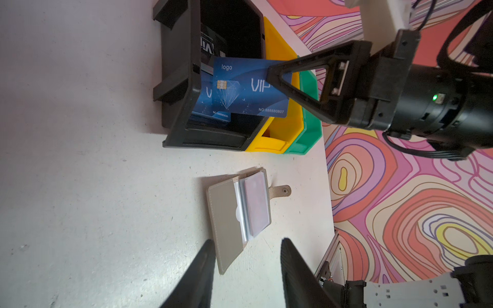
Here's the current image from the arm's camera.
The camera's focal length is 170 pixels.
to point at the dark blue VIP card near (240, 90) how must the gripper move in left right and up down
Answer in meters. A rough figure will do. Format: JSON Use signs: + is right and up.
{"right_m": -0.01, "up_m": 0.06}
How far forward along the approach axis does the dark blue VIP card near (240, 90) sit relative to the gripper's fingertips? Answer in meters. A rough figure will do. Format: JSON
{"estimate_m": 0.13}
